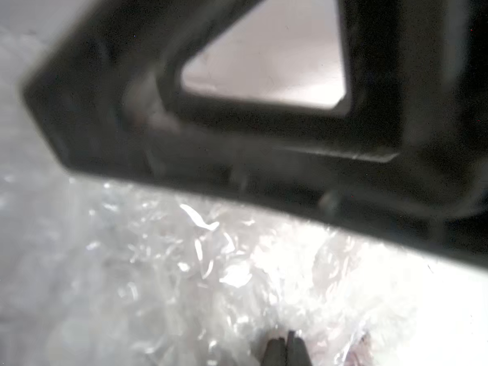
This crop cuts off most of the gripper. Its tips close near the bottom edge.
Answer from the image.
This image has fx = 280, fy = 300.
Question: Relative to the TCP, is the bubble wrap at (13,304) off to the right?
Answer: no

